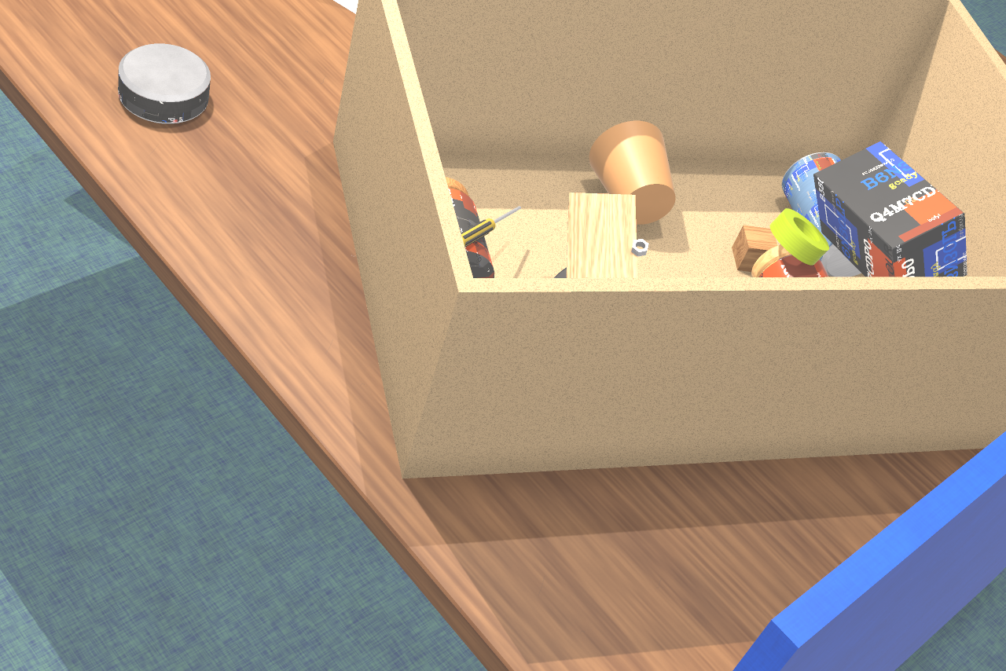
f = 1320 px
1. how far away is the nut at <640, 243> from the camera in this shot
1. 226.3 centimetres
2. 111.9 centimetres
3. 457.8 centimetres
2
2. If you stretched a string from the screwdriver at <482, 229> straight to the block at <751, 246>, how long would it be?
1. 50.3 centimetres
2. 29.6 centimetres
2
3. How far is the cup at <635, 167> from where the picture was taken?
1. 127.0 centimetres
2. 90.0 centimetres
1
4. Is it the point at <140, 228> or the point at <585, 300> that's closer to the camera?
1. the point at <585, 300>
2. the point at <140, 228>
1
